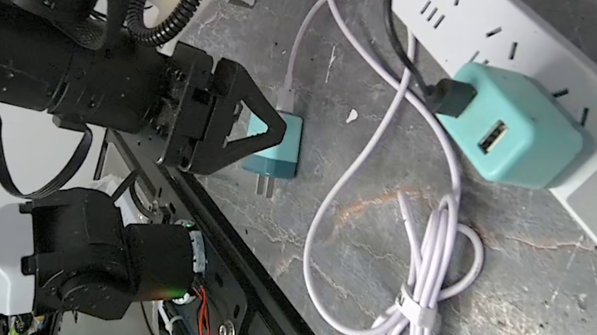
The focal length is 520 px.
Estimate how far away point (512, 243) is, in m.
0.265
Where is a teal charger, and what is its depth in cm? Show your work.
Pixel: (511, 132)
Opposite edges: (456, 74), (559, 179)
Apparent size = √((559 - 456)² + (179 - 74)²) = 147 px
True size ≈ 5.7 cm
Distance = focal length × true size / apparent size = 520 × 5.7 / 147 = 20.2 cm
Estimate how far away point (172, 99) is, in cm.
29.9
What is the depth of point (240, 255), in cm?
43.9
